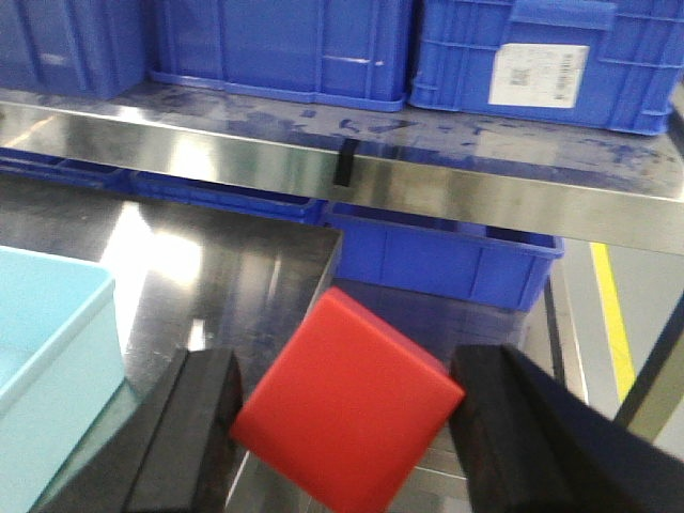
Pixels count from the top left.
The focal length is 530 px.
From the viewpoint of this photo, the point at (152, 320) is 47.0 cm away.
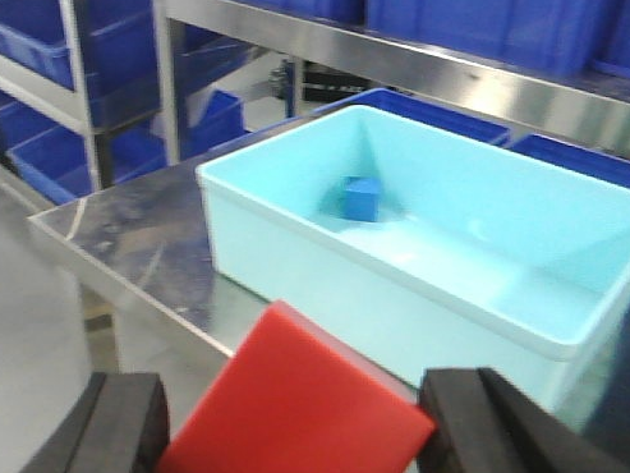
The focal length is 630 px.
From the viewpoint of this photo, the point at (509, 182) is 58.6 cm away.
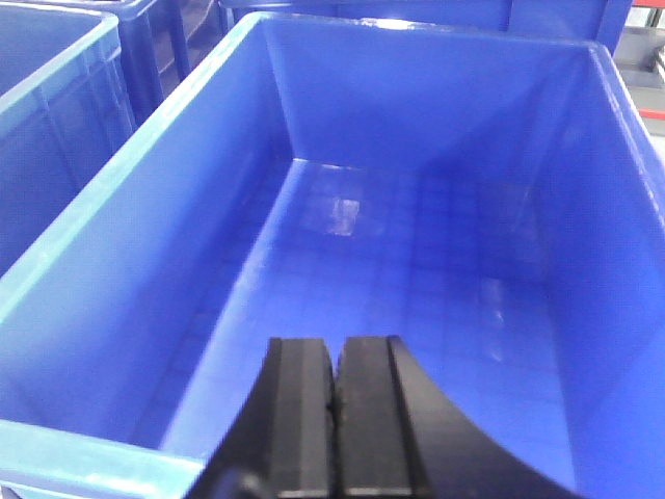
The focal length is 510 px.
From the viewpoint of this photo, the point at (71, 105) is 46.4 cm away.
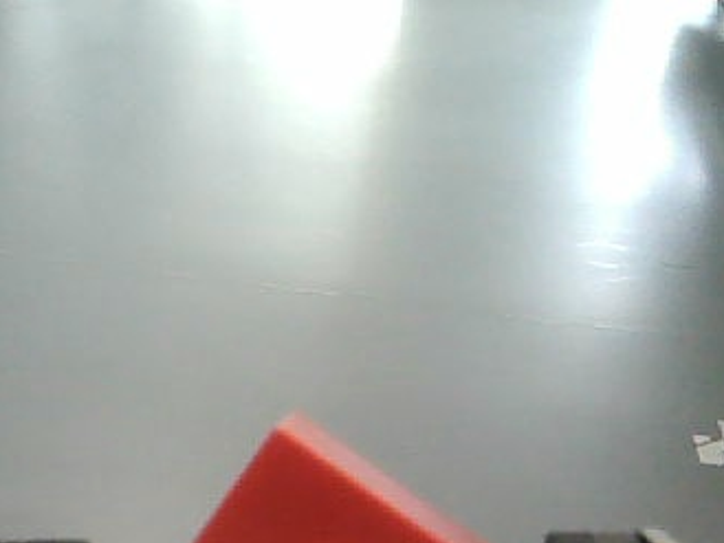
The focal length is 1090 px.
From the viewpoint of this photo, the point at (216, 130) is 268.7 cm away.
